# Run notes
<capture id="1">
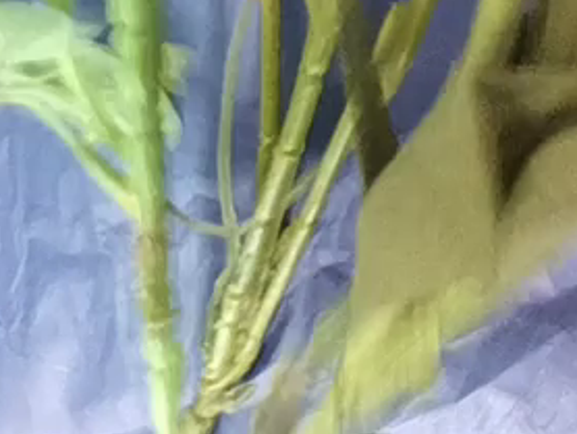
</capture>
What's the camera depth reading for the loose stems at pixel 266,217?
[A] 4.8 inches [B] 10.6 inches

[A]

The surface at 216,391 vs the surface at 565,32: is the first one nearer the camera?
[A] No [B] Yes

[A]

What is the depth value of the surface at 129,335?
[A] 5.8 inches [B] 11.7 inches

[A]

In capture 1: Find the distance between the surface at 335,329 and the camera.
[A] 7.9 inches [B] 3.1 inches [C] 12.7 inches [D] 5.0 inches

[D]

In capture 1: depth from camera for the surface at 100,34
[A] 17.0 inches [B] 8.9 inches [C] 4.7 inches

[C]

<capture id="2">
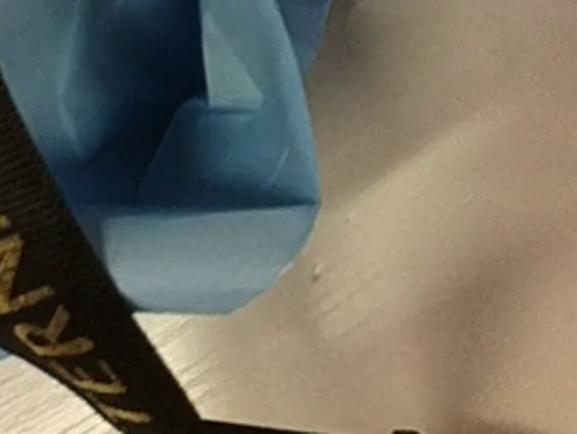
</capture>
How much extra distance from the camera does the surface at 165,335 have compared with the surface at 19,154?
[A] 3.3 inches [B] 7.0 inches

[A]

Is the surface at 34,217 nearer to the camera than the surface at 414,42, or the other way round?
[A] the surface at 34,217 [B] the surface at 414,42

[A]

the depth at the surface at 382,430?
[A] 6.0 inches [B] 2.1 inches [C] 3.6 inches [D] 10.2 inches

[A]

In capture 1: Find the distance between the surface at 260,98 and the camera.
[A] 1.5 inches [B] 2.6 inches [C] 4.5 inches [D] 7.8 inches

[C]

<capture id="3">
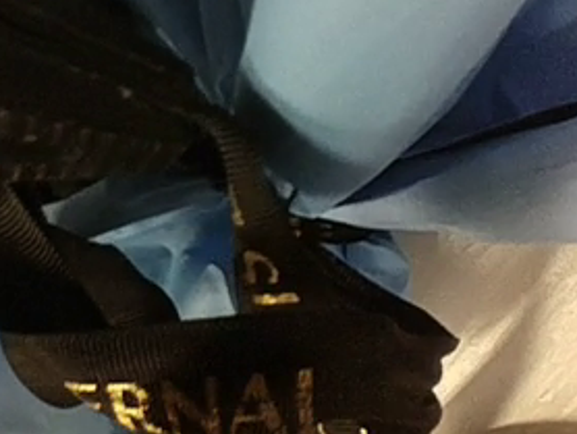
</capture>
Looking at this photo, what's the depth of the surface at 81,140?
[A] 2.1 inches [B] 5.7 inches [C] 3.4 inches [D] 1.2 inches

[C]

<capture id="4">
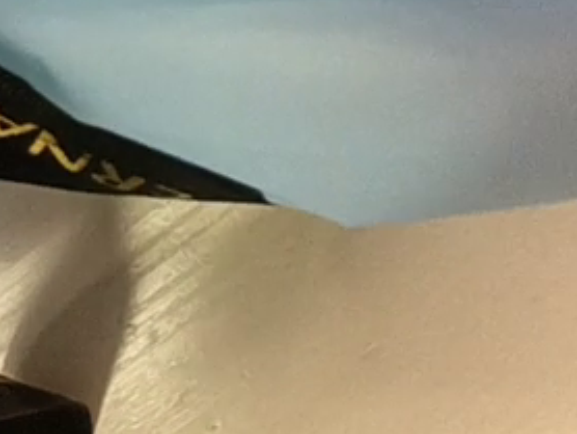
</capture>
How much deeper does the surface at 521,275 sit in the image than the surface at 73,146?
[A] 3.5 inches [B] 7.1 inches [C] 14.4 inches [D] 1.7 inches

[D]

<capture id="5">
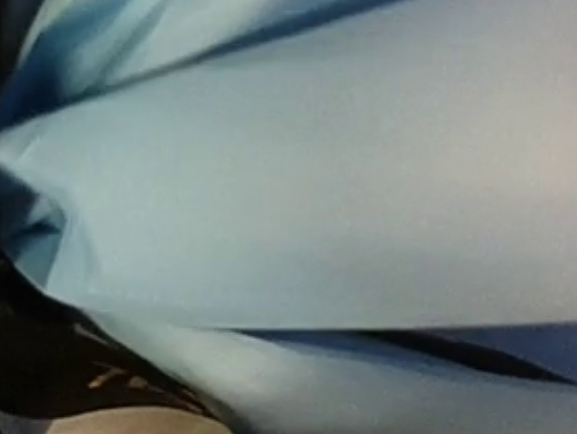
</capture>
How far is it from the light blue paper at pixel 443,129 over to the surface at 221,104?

1.0 inches

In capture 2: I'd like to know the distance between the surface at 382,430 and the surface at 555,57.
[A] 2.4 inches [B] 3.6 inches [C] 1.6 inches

[B]

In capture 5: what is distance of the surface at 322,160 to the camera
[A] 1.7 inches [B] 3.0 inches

[B]

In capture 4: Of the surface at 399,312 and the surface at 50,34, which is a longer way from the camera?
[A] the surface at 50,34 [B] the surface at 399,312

[B]

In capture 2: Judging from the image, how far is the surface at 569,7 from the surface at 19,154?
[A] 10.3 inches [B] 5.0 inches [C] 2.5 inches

[B]

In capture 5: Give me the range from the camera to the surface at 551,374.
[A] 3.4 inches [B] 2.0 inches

[A]

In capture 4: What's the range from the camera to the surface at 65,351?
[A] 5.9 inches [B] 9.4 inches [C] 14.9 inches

[A]

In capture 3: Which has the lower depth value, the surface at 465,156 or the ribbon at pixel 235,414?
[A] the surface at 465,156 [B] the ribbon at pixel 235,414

[B]

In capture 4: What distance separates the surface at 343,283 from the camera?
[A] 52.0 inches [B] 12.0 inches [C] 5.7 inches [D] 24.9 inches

[C]

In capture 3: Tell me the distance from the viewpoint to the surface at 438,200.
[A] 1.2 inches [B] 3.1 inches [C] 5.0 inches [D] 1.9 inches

[C]

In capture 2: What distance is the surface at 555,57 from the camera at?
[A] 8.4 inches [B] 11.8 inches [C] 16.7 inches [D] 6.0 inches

[D]

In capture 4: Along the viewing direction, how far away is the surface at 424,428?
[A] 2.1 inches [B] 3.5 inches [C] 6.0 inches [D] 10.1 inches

[C]

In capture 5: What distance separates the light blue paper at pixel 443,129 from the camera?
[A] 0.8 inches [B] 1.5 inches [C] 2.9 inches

[C]

